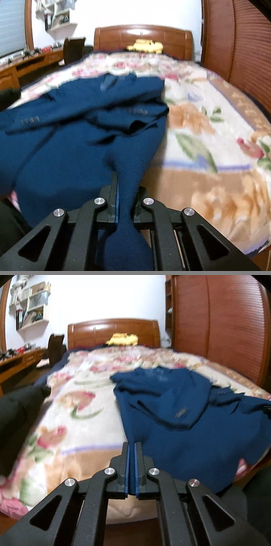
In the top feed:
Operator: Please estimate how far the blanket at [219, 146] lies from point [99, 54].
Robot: 170.0 centimeters
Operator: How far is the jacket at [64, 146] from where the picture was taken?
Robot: 20.4 centimeters
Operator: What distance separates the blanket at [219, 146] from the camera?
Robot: 23.0 centimeters
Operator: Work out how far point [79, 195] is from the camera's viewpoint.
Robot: 13.8 centimeters
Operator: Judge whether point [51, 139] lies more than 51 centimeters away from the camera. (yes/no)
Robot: no
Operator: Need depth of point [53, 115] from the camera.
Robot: 25.9 centimeters
